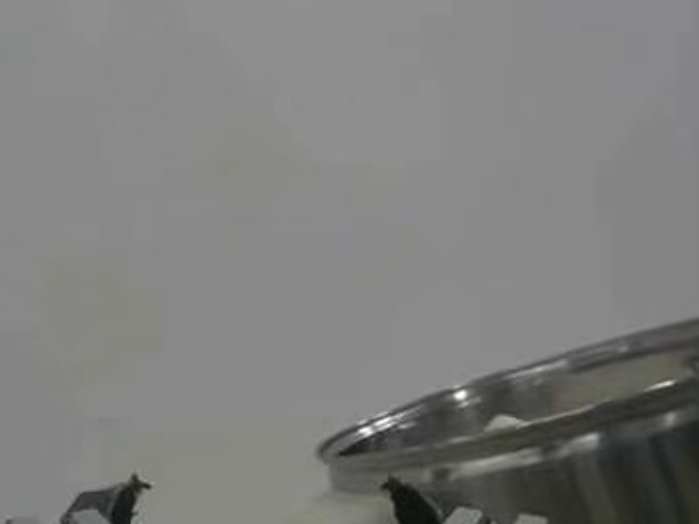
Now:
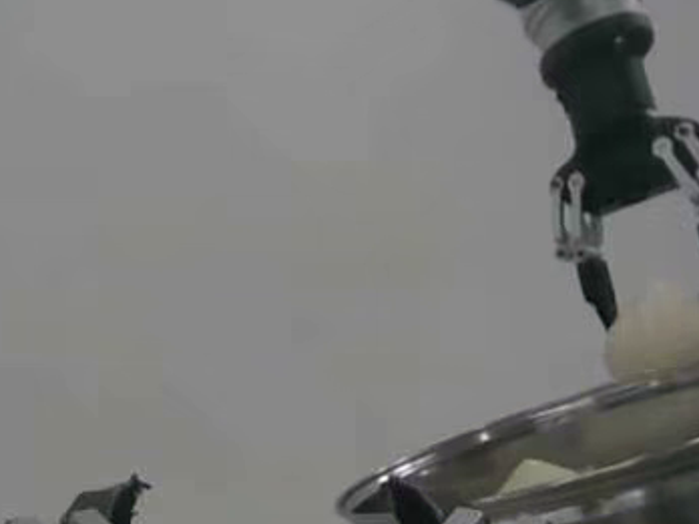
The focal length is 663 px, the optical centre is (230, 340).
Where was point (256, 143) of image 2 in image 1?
[254, 101]
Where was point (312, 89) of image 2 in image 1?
[312, 48]
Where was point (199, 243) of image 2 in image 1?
[195, 200]
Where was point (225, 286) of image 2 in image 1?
[220, 242]
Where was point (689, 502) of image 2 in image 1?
[639, 446]
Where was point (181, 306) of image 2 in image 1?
[175, 261]
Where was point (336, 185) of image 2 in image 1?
[333, 146]
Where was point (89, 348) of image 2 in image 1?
[83, 299]
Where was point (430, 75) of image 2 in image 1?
[432, 37]
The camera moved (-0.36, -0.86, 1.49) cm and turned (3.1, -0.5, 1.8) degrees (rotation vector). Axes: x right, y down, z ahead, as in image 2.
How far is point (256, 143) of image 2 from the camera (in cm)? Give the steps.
Same point in image 1: (254, 101)
Lens distortion: small
Corrected for the turn = (254, 101) rotated by (-3.1, 0.5, -1.8) degrees = (252, 140)
Shift in x = 252 - 256 = -4 px, too small to triangulate
Depth: about 78.4 cm
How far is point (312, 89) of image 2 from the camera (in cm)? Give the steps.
Same point in image 1: (312, 48)
Lens distortion: small
Corrected for the turn = (312, 48) rotated by (-3.1, 0.5, -1.8) degrees = (308, 87)
Shift in x = 308 - 312 = -4 px, too small to triangulate
Depth: about 81.2 cm
